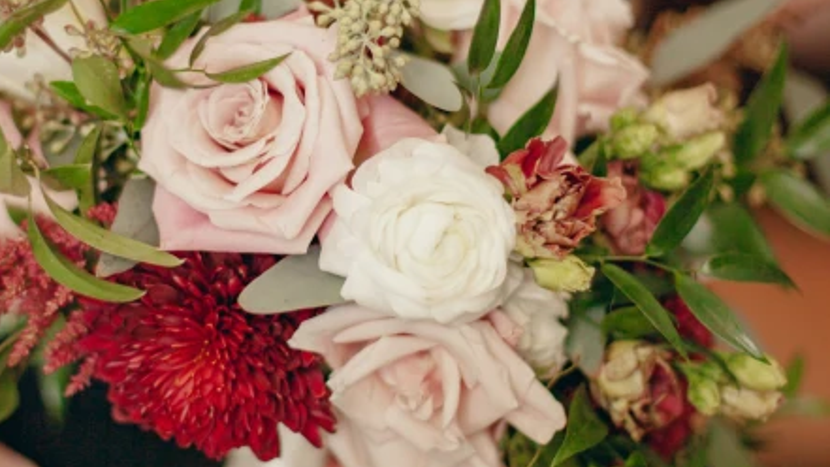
Query: How wide should I open the fingers to get around the burgundy chrysanthemum at (198,360)?
Result: approximately 88 mm
Query: If I drew a straight line from the pink rose at (426,405) to the burgundy chrysanthemum at (198,360), how long would it be?
Result: approximately 75 mm
Query: Report the depth value at the burgundy chrysanthemum at (198,360).
Result: approximately 405 mm
